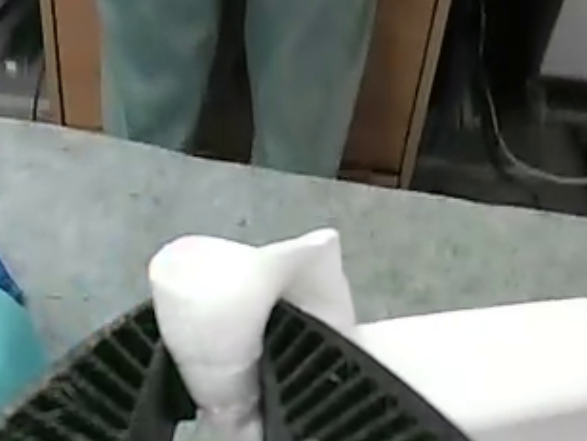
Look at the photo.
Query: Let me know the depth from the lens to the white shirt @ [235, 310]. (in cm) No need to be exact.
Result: Looks like 12 cm.
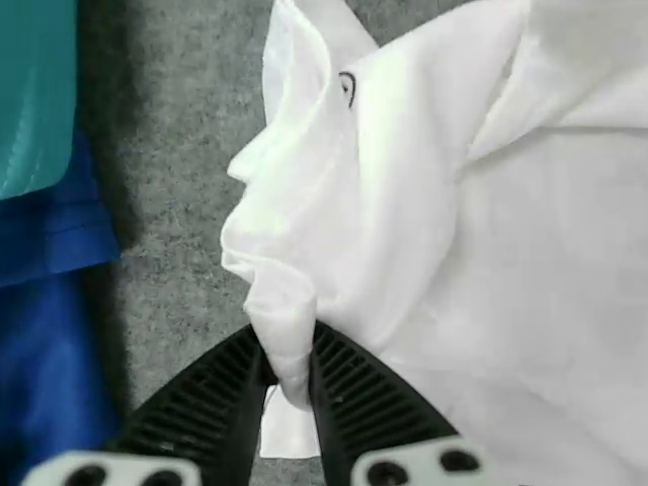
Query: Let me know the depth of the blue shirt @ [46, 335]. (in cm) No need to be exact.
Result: Looks like 14 cm.
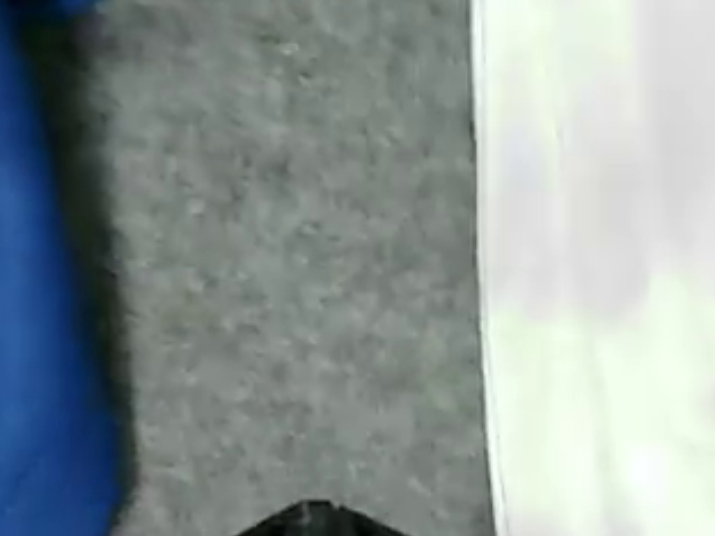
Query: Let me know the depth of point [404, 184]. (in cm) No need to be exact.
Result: Looks like 17 cm.
